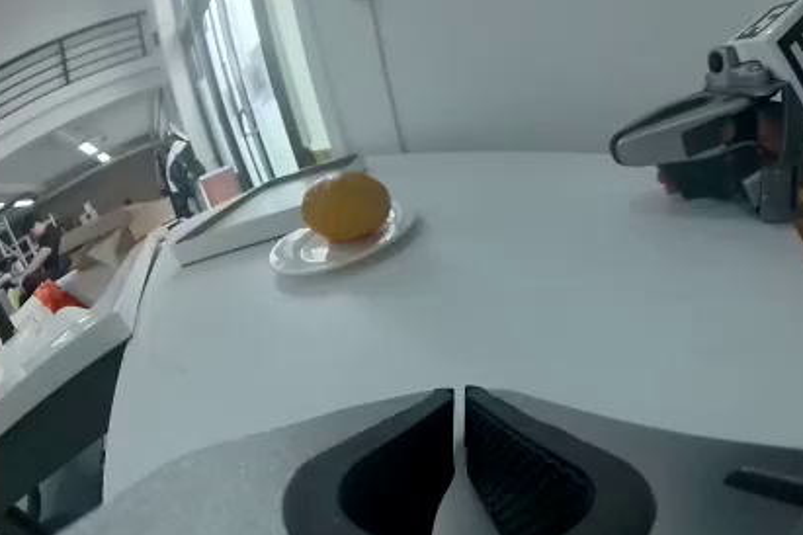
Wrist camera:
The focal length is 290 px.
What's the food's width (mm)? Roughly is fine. Roughly 80 mm
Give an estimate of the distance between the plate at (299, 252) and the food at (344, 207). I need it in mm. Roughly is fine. Roughly 73 mm
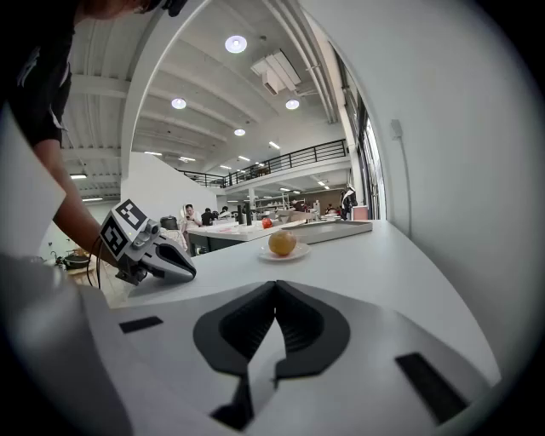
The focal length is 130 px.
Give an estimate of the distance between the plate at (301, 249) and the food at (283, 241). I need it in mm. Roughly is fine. Roughly 74 mm
